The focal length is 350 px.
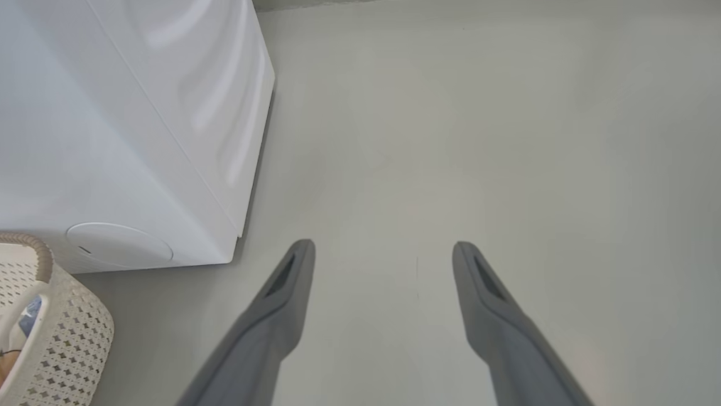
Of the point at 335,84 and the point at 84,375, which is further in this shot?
the point at 335,84

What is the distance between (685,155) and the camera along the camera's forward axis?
1.544 ft

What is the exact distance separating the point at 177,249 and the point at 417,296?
27.0 centimetres

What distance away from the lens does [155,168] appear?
296 mm

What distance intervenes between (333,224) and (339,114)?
22.5cm

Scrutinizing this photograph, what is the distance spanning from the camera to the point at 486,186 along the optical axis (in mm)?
476

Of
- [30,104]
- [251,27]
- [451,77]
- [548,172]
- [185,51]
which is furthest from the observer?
[451,77]

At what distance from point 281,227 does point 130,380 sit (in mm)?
229

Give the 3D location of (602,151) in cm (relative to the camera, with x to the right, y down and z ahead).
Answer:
(35.1, -7.5, 49.1)

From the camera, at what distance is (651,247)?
39.7cm

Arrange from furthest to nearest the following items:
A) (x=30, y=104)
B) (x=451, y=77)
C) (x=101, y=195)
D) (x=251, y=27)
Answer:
1. (x=451, y=77)
2. (x=251, y=27)
3. (x=101, y=195)
4. (x=30, y=104)

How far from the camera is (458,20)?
29.69 inches

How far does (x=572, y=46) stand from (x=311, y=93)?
512mm

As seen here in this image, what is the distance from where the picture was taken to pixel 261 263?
1.459ft

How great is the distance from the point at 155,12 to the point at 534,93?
0.553 m

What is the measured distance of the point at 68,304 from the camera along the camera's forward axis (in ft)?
1.123

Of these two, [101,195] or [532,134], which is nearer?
[101,195]

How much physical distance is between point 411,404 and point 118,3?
416 millimetres

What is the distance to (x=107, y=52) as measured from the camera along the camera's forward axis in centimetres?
24.5

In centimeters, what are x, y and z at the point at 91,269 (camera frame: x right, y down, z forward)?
(-32.2, 7.9, 42.6)

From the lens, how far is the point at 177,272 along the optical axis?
17.70 inches

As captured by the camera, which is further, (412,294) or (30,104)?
(412,294)

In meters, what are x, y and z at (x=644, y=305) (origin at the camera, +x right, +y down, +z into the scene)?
(0.302, 0.109, 0.360)
